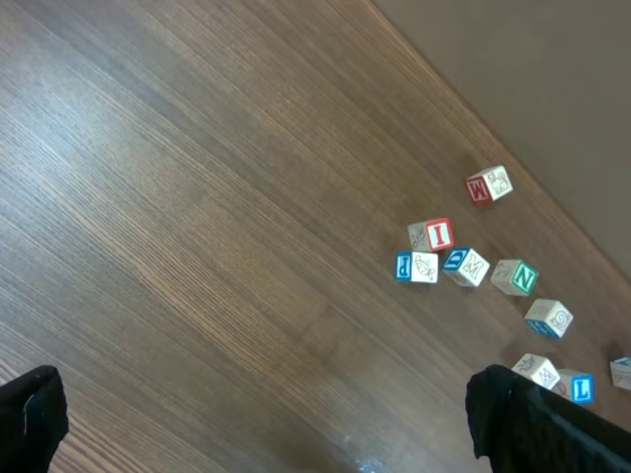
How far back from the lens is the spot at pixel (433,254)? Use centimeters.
Around 44.6 centimeters.
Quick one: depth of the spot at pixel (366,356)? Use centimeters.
Around 44.6 centimeters.
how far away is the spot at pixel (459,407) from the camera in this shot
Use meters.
Its depth is about 0.481 meters.
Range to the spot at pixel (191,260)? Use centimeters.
About 39.0 centimeters from the camera.
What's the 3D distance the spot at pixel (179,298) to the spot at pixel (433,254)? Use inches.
About 10.0 inches.
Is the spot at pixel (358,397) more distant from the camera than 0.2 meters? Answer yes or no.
Yes.
